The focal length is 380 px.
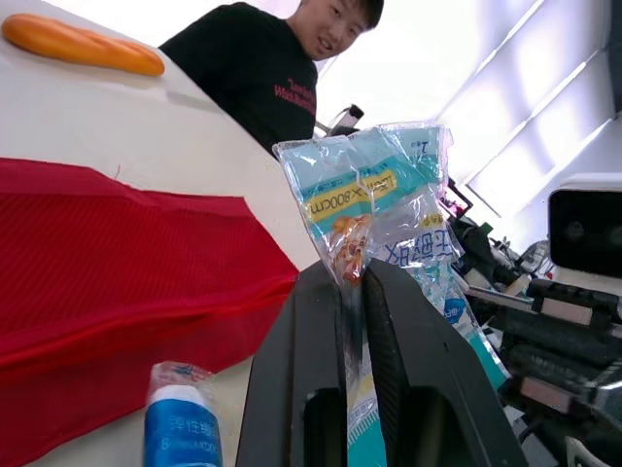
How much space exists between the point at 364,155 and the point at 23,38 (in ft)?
1.46

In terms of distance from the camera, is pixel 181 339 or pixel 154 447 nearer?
pixel 154 447

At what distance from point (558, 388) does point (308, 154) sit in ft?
0.41

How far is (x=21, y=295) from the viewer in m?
0.17

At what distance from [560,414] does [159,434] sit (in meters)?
0.16

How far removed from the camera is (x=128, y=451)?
163mm

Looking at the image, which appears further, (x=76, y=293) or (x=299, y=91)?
(x=299, y=91)

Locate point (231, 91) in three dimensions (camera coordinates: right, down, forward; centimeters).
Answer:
(-18.5, -32.7, 87.8)

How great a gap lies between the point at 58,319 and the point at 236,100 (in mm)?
797

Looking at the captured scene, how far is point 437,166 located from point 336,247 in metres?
0.05

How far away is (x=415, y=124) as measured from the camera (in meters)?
0.12

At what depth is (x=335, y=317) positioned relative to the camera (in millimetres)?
70

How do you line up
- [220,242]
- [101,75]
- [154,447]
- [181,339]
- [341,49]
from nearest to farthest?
[154,447] < [181,339] < [220,242] < [101,75] < [341,49]

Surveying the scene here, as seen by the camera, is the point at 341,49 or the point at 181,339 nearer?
the point at 181,339

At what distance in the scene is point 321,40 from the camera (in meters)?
0.92

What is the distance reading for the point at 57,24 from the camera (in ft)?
1.38

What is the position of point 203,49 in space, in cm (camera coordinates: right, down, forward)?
(-24.2, -41.3, 84.7)

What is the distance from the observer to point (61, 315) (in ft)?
0.57

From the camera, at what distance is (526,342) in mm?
158

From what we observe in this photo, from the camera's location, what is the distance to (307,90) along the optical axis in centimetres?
97.2

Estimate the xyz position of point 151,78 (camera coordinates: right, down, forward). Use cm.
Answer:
(-24.6, -23.8, 57.9)

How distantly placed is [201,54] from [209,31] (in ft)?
0.18

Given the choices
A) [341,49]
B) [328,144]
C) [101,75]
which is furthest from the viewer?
[341,49]
